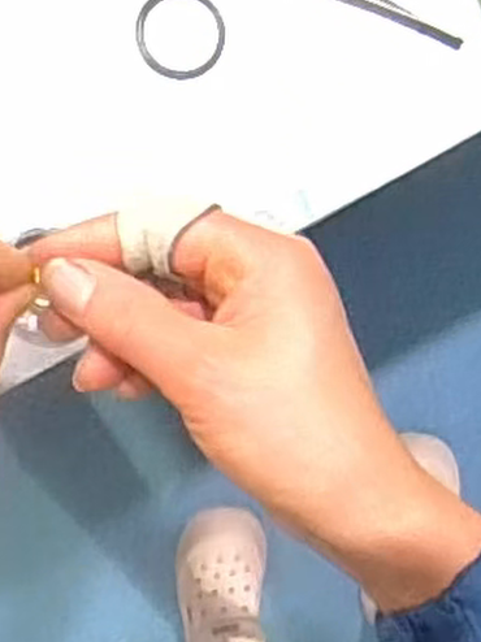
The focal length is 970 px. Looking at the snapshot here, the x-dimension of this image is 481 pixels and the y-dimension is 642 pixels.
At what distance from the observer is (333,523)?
274 mm

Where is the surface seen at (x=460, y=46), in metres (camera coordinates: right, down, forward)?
(0.106, -0.132, 0.456)

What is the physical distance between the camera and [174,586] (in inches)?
46.37

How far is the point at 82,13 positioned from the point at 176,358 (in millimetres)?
248

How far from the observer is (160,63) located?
0.462 meters

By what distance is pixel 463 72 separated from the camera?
45.6 centimetres

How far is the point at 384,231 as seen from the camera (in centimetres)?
119.1

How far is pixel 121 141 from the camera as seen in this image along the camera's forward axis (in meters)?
0.463

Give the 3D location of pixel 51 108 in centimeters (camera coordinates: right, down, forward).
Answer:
(-8.8, -10.0, 46.7)

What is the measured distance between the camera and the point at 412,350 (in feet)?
3.916

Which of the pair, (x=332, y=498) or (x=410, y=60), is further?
(x=410, y=60)

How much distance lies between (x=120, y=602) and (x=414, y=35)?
3.020ft

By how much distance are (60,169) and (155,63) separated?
6.7 cm

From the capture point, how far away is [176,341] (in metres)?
0.282

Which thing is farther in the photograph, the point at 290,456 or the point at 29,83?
the point at 29,83

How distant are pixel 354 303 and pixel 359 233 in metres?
0.088

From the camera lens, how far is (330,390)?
0.278 metres

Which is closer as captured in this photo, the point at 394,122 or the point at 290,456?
the point at 290,456

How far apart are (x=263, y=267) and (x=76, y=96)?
0.716ft

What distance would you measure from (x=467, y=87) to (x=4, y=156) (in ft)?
0.727

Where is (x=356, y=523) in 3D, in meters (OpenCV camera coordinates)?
(0.033, 0.057, 0.274)
